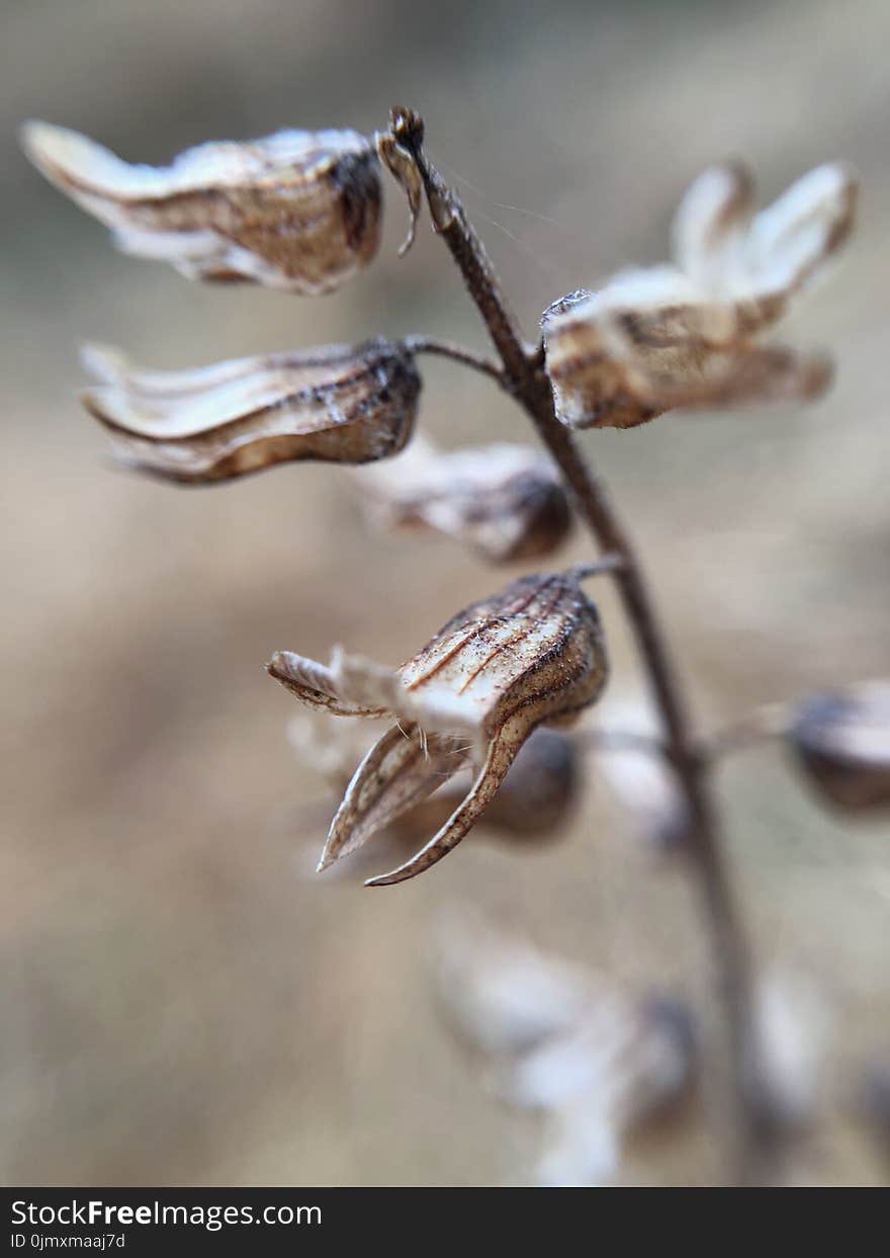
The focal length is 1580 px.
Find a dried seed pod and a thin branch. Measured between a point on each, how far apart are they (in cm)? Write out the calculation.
Dried seed pod: at (231, 202), depth: about 3.9 cm
Thin branch: at (640, 621), depth: about 4.7 cm
Offset across the image: about 1.5 cm
Depth offset = 4.7 - 3.9 = 0.8 cm
Total distance = sqrt(offset across the image^2 + depth offset^2) = sqrt(1.5^2 + 0.8^2) = 1.7 cm
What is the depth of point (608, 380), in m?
0.034
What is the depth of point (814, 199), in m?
0.043
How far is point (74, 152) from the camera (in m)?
0.040
